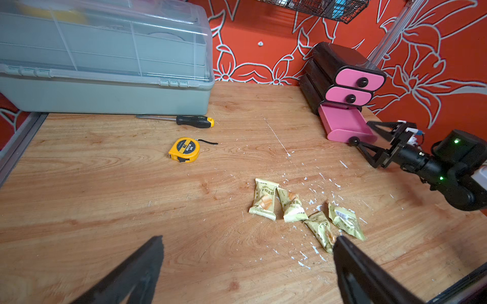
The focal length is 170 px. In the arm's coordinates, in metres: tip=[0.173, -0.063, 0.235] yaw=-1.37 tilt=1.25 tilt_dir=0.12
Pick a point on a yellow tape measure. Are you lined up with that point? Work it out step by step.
Yellow tape measure: pixel (185, 150)
Spot straight below the gripper: (211, 293)
Offset right in the image ≈ -0.091 m
Offset up in the image ≈ 0.231 m
Image right, in the arm's axes = (cos(yaw), sin(yaw)) = (cos(-1.37), sin(-1.37)) = (0.199, -0.980)
Image up, in the arm's axes = (-sin(yaw), cos(yaw)) = (0.980, 0.199)
Move = offset right × image right + offset up × image up = -0.091 × (0.199, -0.980) + 0.231 × (0.980, 0.199) = (0.208, 0.135) m
New position = tip + move = (0.173, -0.063) + (0.208, 0.135) = (0.381, 0.072) m
Distance to move = √(0.208² + 0.135²) = 0.248 m
Lined up (within 0.02 m)? 0.248 ≥ 0.02, so no
